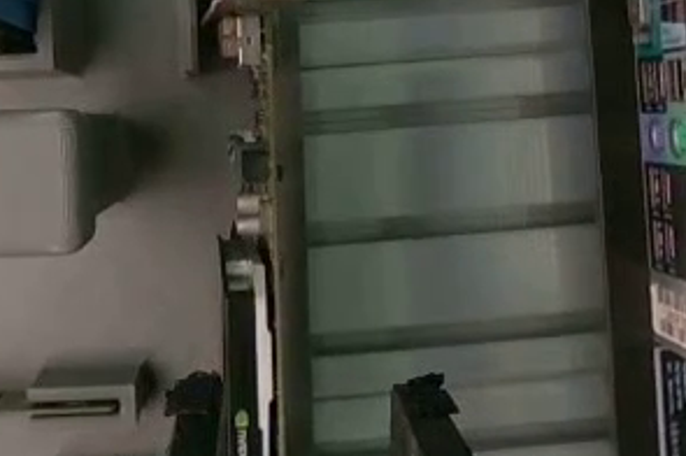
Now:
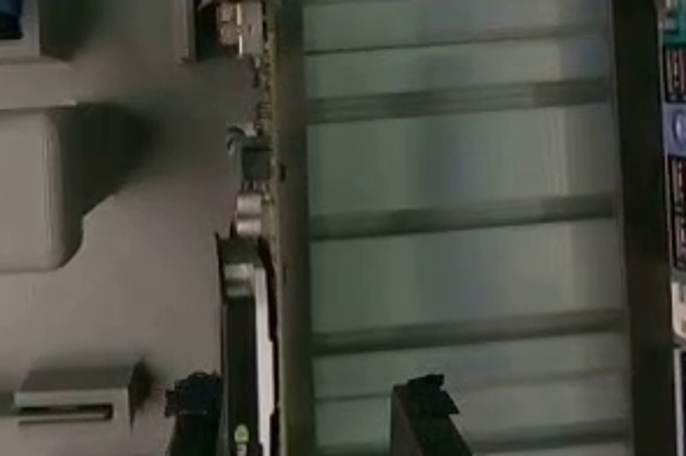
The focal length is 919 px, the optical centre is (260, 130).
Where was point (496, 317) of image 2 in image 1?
[485, 319]
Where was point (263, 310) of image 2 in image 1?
[262, 303]
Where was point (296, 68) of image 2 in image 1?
[293, 81]
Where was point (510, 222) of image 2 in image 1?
[497, 227]
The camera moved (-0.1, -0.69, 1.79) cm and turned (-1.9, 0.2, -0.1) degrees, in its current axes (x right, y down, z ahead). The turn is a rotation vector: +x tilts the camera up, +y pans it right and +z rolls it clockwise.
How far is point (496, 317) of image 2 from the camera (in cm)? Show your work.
Same point in image 1: (485, 319)
Lens distortion: small
With the camera's turn undone = (485, 319) rotated by (1.9, -0.2, 0.1) degrees = (480, 288)
Parallax in y = 288 - 317 = -29 px
Pixels from centre = 288 - 130 = 158 px
Depth = (focal length * move down - pixels from centre * move ahead) / parallax = (919 * (-0.69) - 158 * 1.79) / (-29) = (-634.11 - 282.82) / (-29) = -916.93 / (-29) = 31.6 cm
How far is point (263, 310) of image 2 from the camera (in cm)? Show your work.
Same point in image 1: (262, 303)
Lens distortion: small
With the camera's turn undone = (262, 303) rotated by (1.9, -0.2, 0.1) degrees = (259, 272)
Parallax in y = 272 - 310 = -38 px
Pixels from centre = 272 - 130 = 142 px
Depth = (focal length * move down - pixels from centre * move ahead) / parallax = (919 * (-0.69) - 142 * 1.79) / (-38) = (-634.11 - 254.18) / (-38) = -888.29 / (-38) = 23.4 cm
